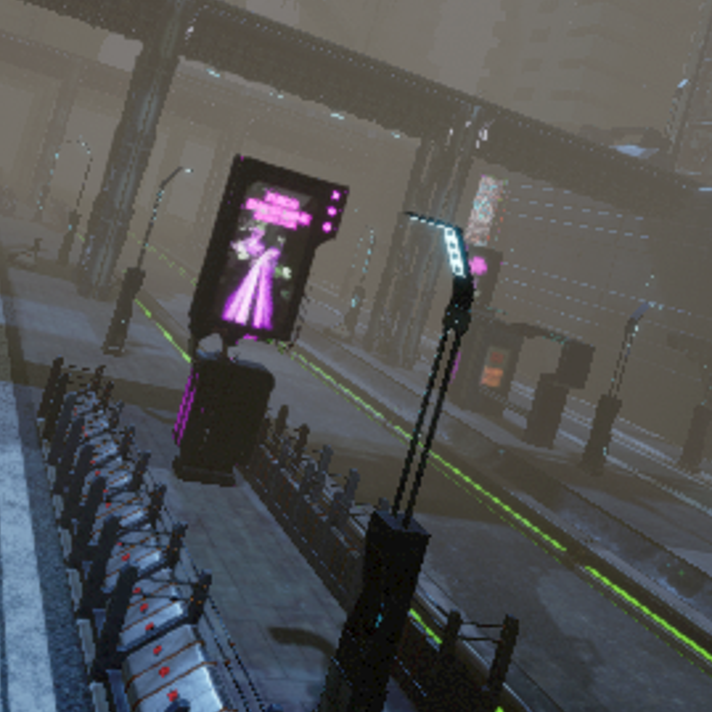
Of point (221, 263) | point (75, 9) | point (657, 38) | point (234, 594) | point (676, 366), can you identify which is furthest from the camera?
point (657, 38)

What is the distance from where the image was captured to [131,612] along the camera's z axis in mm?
10303

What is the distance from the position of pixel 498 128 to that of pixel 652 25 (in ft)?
155

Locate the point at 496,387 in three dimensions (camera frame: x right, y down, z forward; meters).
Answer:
(5.20, 0.83, 33.16)

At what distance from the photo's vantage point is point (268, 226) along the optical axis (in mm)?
15790

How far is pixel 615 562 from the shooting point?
21.2m

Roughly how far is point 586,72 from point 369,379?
48.7 meters

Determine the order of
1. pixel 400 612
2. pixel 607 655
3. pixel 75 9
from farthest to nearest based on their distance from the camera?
pixel 75 9 > pixel 607 655 > pixel 400 612

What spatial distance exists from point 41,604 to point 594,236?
41.6m

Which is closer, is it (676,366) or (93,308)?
(93,308)

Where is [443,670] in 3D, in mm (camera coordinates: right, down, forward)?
(991, 3557, 11084)

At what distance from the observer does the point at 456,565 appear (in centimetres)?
1991

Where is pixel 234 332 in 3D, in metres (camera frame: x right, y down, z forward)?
(-2.31, -0.58, 15.95)

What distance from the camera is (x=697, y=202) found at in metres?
41.5

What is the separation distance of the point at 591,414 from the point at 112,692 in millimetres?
35706

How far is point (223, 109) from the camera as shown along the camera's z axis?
65400 mm

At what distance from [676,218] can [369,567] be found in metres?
37.5

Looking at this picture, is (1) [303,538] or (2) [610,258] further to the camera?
(2) [610,258]

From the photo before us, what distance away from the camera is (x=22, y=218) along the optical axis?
53.1m

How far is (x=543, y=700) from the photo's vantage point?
44.2 ft

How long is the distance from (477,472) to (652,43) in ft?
207

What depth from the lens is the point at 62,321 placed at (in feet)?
86.5
